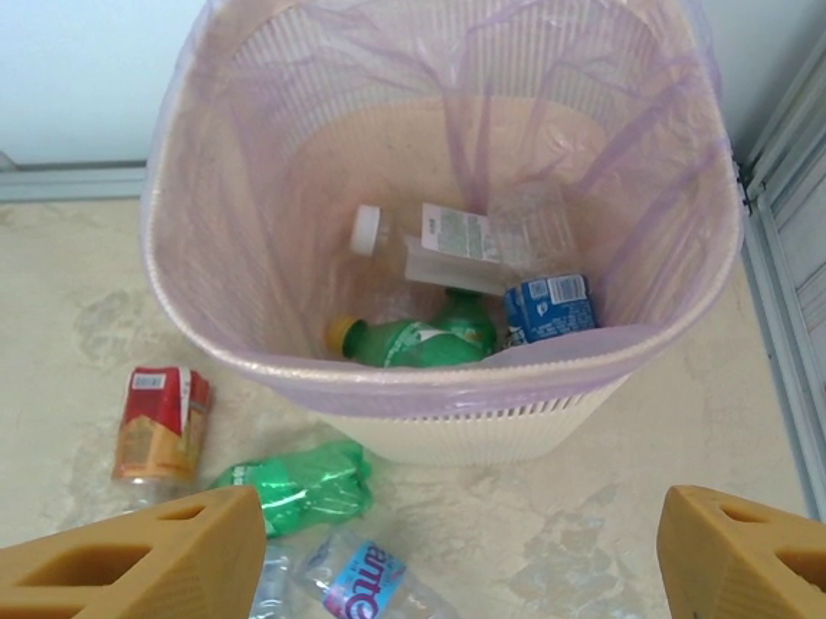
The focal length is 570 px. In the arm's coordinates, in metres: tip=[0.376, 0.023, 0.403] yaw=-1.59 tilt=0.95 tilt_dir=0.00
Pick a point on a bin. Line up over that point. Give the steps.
Bin: pixel (432, 386)
Spot straight below the gripper: (475, 586)
Error right in the picture ~ -0.013 m
Error up in the picture ~ 0.056 m
Picture right, in the arm's axes = (cos(yaw), sin(yaw)) = (cos(-1.59), sin(-1.59)) = (-0.019, -1.000)
Picture up, in the arm's axes = (-sin(yaw), cos(yaw)) = (1.000, -0.019)
Move = error right * picture right + error up * picture up = -0.013 * (-0.019, -1.000) + 0.056 * (1.000, -0.019) = (0.056, 0.012) m
New position = tip + move = (0.376, 0.023) + (0.056, 0.012) = (0.432, 0.035) m
Distance to move = sqrt(0.056**2 + 0.012**2) = 0.057 m
Lined up already (within 0.02 m)? 0.057 >= 0.02, so no
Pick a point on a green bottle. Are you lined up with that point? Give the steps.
Green bottle: pixel (418, 339)
Spot straight below the gripper: (475, 586)
Error right in the picture ~ -0.039 m
Error up in the picture ~ 0.154 m
Picture right, in the arm's axes = (cos(yaw), sin(yaw)) = (cos(-1.59), sin(-1.59)) = (-0.019, -1.000)
Picture up, in the arm's axes = (-sin(yaw), cos(yaw)) = (1.000, -0.019)
Move = error right * picture right + error up * picture up = -0.039 * (-0.019, -1.000) + 0.154 * (1.000, -0.019) = (0.155, 0.036) m
New position = tip + move = (0.376, 0.023) + (0.155, 0.036) = (0.531, 0.059) m
Distance to move = sqrt(0.155**2 + 0.036**2) = 0.159 m
Lined up (within 0.02 m)? 0.159 >= 0.02, so no
